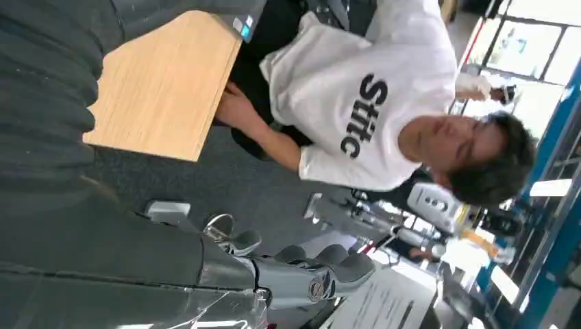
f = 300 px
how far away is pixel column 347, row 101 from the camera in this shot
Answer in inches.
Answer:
26.9 inches.
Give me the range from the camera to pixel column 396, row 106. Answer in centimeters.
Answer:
64.9 centimeters.
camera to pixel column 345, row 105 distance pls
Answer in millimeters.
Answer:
685 millimeters.
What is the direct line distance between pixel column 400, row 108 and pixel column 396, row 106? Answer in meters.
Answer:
0.010 meters.
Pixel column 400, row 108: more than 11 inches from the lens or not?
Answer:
Yes.
